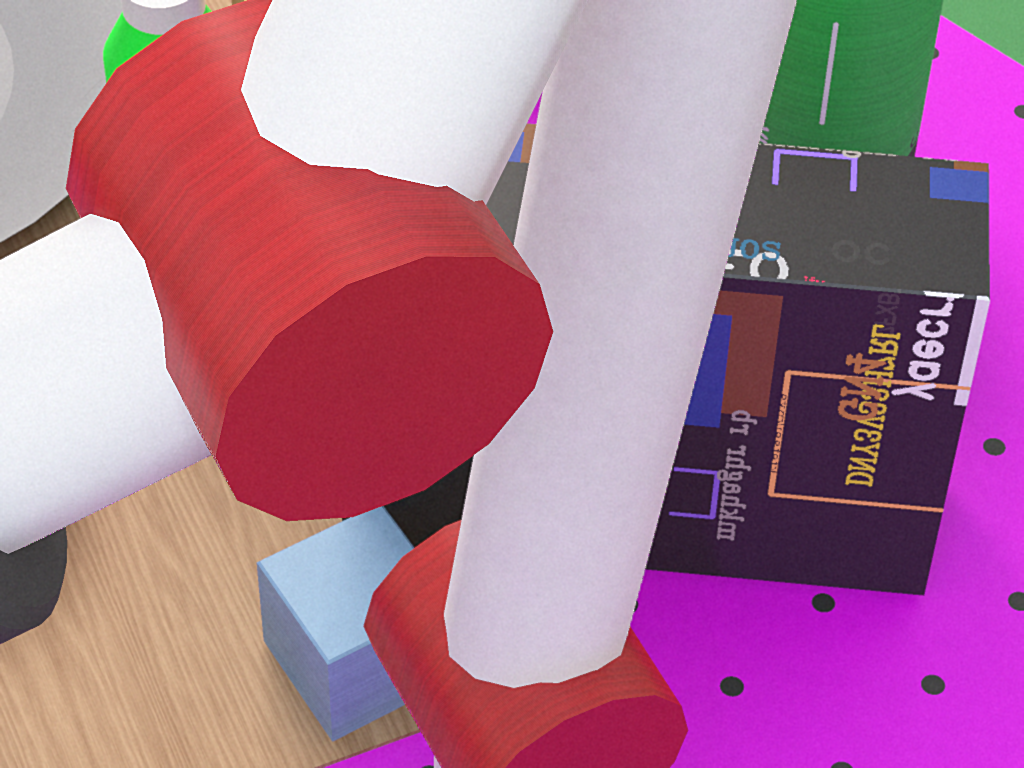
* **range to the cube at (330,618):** 919 mm.
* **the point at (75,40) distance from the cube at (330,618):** 329 mm.
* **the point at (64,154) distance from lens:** 1094 mm.
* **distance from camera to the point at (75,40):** 1140 mm.
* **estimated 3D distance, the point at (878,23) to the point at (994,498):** 175 mm.
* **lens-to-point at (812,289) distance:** 871 mm.
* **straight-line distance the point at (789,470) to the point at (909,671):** 87 mm.
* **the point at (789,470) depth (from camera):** 940 mm.
